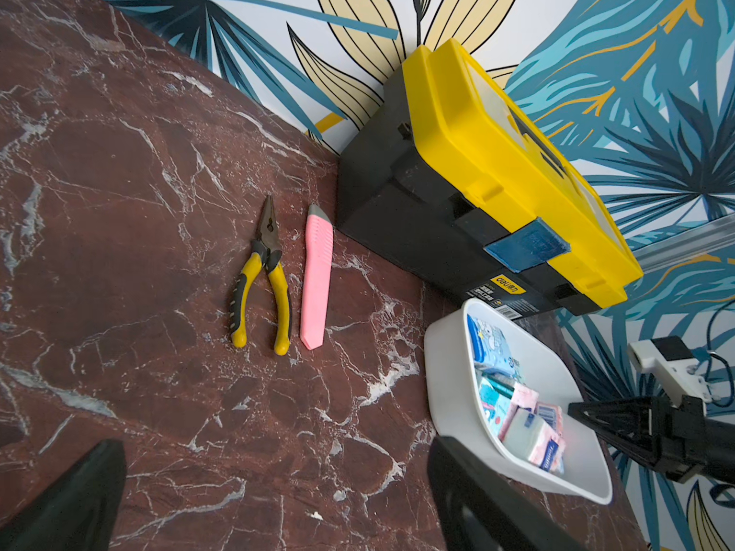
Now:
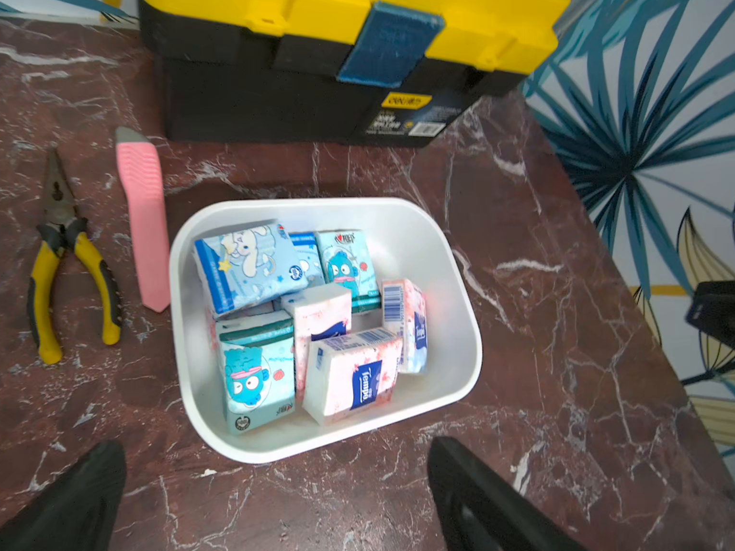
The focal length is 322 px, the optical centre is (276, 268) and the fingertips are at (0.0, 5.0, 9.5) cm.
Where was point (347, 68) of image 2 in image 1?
[495, 245]
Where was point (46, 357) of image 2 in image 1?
[239, 340]
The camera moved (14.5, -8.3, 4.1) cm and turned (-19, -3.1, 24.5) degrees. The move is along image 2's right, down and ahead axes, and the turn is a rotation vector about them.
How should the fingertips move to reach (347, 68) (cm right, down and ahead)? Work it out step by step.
In image 1: (495, 245)
Lens distortion: small
Without the rotation = (495, 245) rotated by (19, 3.1, -24.5) degrees = (495, 16)
Shift in x = 495 - 347 = 148 px
Pixels from centre = 495 - 276 = 219 px
Depth = (focal length * move right - pixels from centre * move ahead) / shift = (322 * 14.5 - 219 * 4.1) / 148 = (4669 - 897.9) / 148 = 3771.1 / 148 = 25.5 cm
Right of the camera ~ 5.7 cm
Down from the camera ~ -14.9 cm
From the fingertips = (right, down, depth) - fingertips = (5.7, -14.9, 25.5) - (0.0, 5.0, 9.5) = (5.7, -19.9, 16.0) cm
Between the fingers? no
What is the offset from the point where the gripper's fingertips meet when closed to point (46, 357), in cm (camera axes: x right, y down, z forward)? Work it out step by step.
In image 1: (239, 340)
Lens distortion: small
Without the rotation = (239, 340) rotated by (19, 3.1, -24.5) degrees = (267, 240)
Shift in x = 267 - 46 = 221 px
Pixels from centre = 267 - 276 = -9 px
Depth = (focal length * move right - pixels from centre * move ahead) / shift = (322 * 14.5 - (-9) * 4.1) / 221 = (4669 - (-36.9)) / 221 = 4705.9 / 221 = 21.3 cm
Right of the camera ~ -15.2 cm
Down from the camera ~ 5.5 cm
From the fingertips = (right, down, depth) - fingertips = (-15.2, 5.5, 21.3) - (0.0, 5.0, 9.5) = (-15.2, 0.5, 11.8) cm
Between the fingers? no
